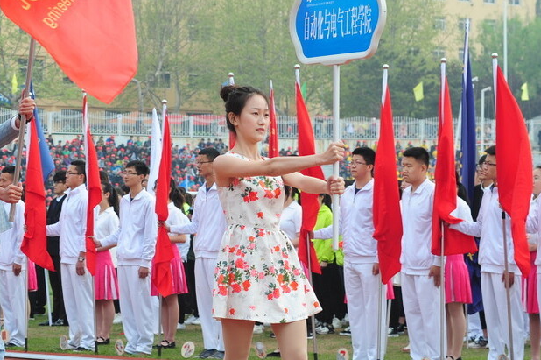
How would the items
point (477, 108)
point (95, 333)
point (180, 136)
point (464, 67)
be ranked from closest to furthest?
point (464, 67) → point (95, 333) → point (180, 136) → point (477, 108)

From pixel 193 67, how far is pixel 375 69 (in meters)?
8.55

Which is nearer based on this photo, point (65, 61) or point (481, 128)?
point (65, 61)

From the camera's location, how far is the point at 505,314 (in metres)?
11.9

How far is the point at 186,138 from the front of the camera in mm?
47485

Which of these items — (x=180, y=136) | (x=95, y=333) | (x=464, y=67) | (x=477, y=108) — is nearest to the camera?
(x=464, y=67)

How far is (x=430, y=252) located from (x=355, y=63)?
170ft

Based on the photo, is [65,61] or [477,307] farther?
[477,307]

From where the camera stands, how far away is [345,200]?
12.7m

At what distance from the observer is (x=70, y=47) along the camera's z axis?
7308 mm

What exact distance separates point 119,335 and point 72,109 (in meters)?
37.7

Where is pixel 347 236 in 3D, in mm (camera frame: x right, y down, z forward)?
(729, 527, 12467)

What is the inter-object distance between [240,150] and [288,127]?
161 ft

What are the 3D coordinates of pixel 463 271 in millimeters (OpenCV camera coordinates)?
(1823, 860, 12524)

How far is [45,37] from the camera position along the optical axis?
723 centimetres

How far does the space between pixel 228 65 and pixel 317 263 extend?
155 feet

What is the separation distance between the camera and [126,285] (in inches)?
585

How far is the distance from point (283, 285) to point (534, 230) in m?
6.44

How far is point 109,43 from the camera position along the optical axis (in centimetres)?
744

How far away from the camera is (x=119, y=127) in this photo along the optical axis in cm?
4954

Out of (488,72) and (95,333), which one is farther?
(488,72)

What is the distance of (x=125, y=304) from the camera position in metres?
14.8

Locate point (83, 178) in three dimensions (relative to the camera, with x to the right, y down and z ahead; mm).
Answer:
(-2200, -20, 15588)
